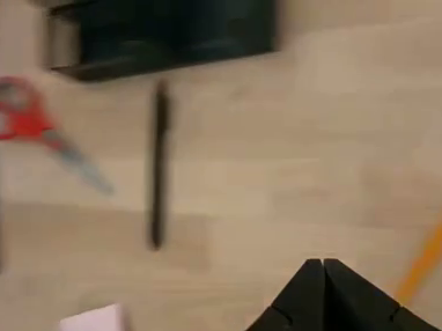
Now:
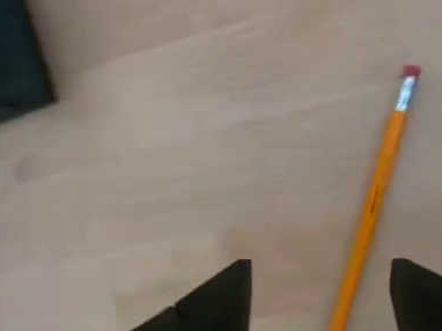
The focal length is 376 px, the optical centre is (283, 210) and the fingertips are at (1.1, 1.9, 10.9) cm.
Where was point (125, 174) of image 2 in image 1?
[306, 109]
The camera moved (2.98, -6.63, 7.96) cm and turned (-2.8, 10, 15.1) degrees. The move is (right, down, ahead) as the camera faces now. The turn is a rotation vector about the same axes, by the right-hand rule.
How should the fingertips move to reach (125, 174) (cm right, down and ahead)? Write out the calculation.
Match in image 1: (306, 109)
Lens distortion: small
Without the rotation = (306, 109) rotated by (2.8, -10, -15.1) degrees = (210, 94)
Disparity in x = 210 - 125 = 85 px
Pixels from centre = 210 - 283 = -73 px
Depth = (focal length * move right - pixels from centre * move ahead) / disparity = (376 * 2.98 - (-73) * 7.96) / 85 = (1120.48 - (-581.08)) / 85 = 1701.56 / 85 = 20.0 cm
Right of the camera = (x - centre x) * depth / focal length = (125 - 283) * 20.0 / 376 = -8.4 cm
Down from the camera = (y - centre y) * depth / focal length = (174 - 210) * 20.0 / 376 = -1.9 cm
Offset = (right, down, depth) - fingertips = (-8.4, -1.9, 20.0) - (1.1, 1.9, 10.9) = (-9.5, -3.8, 9.1) cm
Between the fingers? no
